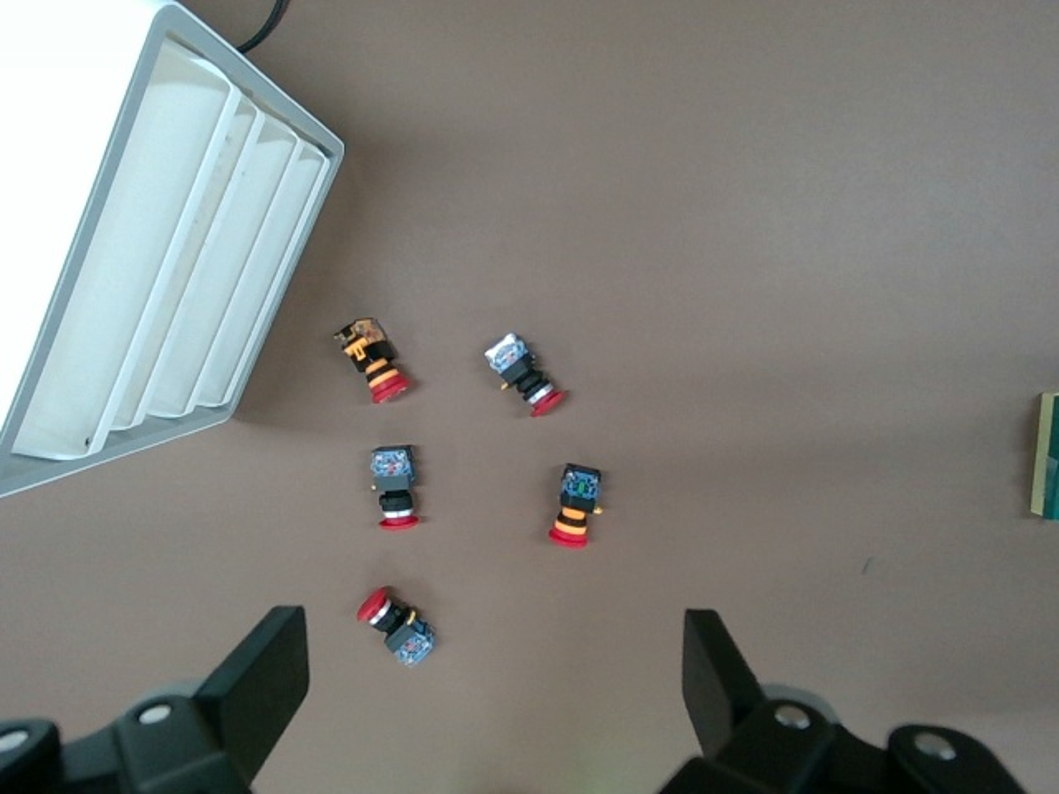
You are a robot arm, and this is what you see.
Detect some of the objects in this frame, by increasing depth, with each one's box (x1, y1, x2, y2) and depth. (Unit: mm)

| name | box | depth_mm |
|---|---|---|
| white plastic drawer unit | [0, 0, 343, 496] | 381 |
| small toy robot figure | [334, 318, 410, 404] | 592 |
| small toy robot figure | [485, 332, 566, 417] | 593 |
| small toy robot figure | [549, 463, 602, 548] | 608 |
| small toy robot figure | [371, 445, 420, 531] | 609 |
| small toy robot figure | [357, 587, 435, 667] | 636 |

